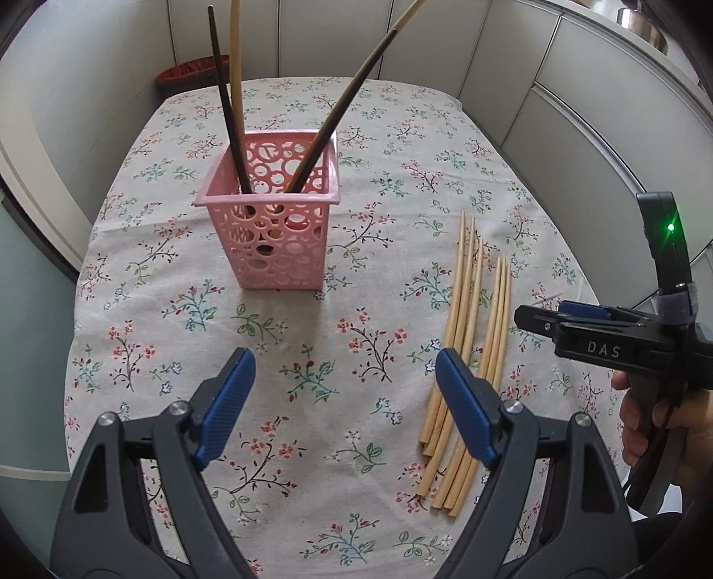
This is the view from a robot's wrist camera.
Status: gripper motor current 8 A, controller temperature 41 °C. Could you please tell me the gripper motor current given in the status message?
The gripper motor current is 8 A.
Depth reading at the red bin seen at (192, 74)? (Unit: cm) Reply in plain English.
The estimated depth of the red bin seen at (192, 74) from the camera is 49.9 centimetres.
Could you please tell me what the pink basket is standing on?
The pink basket is standing on a white tablecloth with a floral pattern.
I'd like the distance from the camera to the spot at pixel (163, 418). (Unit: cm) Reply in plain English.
In this image, the depth of the spot at pixel (163, 418) is roughly 6.3 centimetres.
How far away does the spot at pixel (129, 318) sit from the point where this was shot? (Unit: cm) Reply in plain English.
The spot at pixel (129, 318) is at a depth of 18.0 centimetres.
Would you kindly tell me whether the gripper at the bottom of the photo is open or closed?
The gripper is open.
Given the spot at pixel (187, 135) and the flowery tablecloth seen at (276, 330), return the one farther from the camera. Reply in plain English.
Of the two, the spot at pixel (187, 135) and the flowery tablecloth seen at (276, 330), the farther is the spot at pixel (187, 135).
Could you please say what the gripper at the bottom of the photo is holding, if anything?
Nothing at the moment
